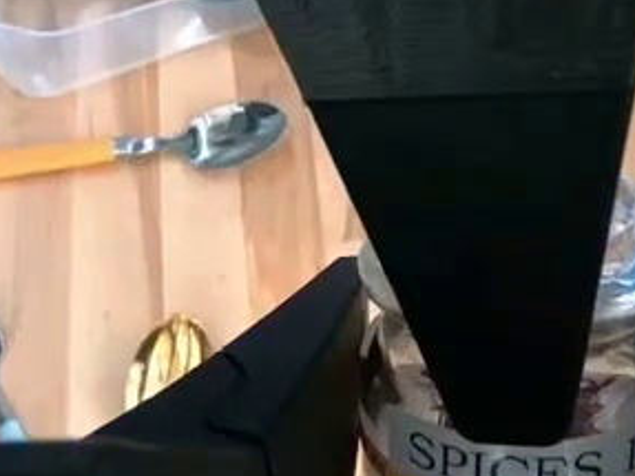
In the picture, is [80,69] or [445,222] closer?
[445,222]

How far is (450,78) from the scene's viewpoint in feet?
0.186

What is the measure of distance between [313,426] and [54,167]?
383mm

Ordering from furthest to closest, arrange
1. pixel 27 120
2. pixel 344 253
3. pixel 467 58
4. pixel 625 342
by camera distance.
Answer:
pixel 27 120, pixel 344 253, pixel 625 342, pixel 467 58

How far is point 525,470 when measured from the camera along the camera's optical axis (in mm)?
78

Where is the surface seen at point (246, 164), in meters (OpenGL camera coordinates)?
(-0.039, 0.043, -0.430)

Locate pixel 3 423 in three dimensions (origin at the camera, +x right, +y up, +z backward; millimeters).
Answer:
(-146, -87, -384)

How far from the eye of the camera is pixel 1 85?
451mm

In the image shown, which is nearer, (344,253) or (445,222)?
(445,222)

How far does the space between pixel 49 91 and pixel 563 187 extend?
1.396 feet

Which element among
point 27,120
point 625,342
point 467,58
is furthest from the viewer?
point 27,120

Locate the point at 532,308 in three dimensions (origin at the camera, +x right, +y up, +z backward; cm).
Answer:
(2.0, -0.7, -6.6)

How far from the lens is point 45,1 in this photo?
0.470 metres

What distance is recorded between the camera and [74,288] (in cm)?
40.9

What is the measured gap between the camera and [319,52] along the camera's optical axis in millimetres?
59

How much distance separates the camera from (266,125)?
0.414m

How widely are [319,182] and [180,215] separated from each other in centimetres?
7.9

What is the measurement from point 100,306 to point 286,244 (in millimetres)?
99

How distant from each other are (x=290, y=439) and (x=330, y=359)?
1.2cm

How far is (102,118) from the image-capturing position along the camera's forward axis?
442mm

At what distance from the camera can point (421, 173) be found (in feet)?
0.204

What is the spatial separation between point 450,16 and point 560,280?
2.6 cm

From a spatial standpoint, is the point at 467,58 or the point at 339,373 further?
the point at 339,373
